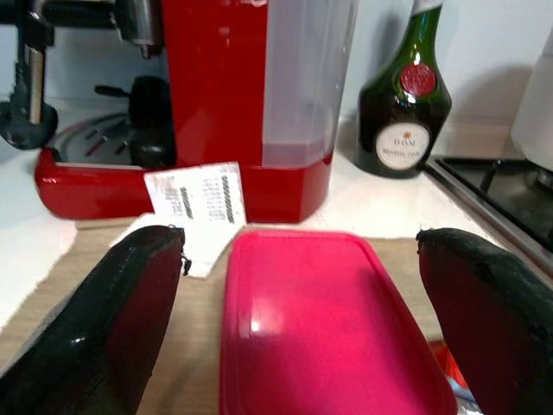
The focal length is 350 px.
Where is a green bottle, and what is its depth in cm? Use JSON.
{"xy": [405, 96], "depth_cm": 33.5}
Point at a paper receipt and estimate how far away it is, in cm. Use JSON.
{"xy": [194, 203], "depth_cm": 24.5}
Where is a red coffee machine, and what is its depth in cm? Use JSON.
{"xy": [233, 96], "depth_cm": 22.2}
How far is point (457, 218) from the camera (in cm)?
32.6
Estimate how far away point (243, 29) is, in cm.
20.4
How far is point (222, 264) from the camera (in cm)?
23.2
